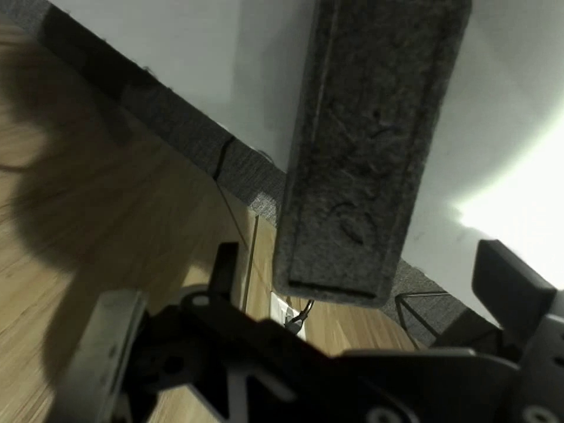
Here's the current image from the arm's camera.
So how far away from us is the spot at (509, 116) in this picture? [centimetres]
~19 centimetres.

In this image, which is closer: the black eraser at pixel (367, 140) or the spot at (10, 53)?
The black eraser at pixel (367, 140).

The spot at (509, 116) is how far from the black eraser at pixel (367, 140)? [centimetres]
~7 centimetres.

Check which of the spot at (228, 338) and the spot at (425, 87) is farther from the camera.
The spot at (425, 87).

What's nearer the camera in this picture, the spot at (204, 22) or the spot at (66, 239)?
The spot at (204, 22).

